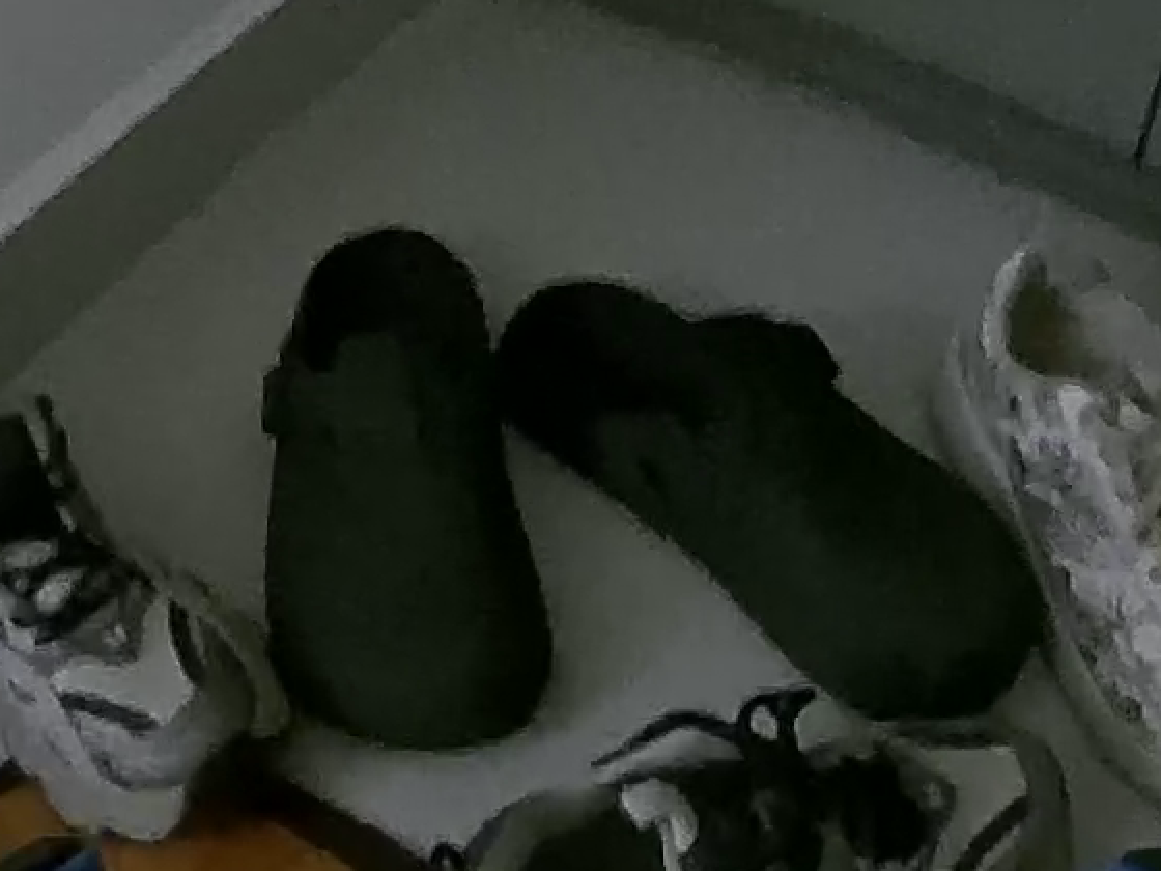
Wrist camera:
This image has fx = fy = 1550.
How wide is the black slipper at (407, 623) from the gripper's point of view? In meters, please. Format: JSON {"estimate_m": 0.108}
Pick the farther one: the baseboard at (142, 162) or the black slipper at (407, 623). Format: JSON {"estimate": "baseboard"}
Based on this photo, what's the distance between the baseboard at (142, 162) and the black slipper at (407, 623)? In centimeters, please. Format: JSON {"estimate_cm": 30.7}
